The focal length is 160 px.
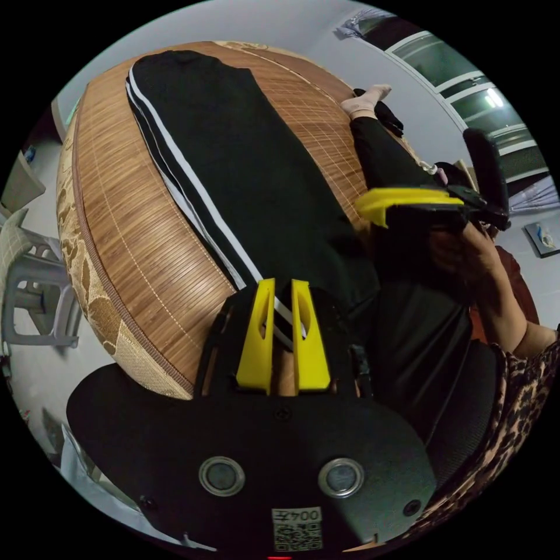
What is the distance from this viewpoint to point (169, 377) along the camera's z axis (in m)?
0.167

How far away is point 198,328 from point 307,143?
18.10 inches

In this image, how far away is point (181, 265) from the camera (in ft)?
0.625

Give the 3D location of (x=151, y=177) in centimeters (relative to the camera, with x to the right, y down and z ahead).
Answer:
(-20.4, -16.8, 17.2)

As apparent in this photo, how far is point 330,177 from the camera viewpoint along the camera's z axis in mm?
331

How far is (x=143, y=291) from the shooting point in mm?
165

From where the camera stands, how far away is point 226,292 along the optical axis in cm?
21.3

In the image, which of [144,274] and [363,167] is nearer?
[144,274]

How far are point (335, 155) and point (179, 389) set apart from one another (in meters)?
0.609

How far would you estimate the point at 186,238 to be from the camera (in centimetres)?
19.6

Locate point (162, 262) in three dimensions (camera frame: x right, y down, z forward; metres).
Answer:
(-0.157, -0.029, 0.180)

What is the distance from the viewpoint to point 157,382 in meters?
0.160

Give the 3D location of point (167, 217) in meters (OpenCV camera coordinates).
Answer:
(-0.161, -0.095, 0.185)

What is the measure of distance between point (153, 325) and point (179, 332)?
0.037m

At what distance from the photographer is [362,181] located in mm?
394

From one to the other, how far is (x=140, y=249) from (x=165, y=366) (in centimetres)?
15.8

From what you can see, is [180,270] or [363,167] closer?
[180,270]

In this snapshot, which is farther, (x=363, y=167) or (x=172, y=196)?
(x=363, y=167)

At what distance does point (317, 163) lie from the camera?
0.313 meters

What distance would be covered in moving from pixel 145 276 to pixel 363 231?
0.434 metres

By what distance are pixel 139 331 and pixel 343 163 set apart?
0.575 metres
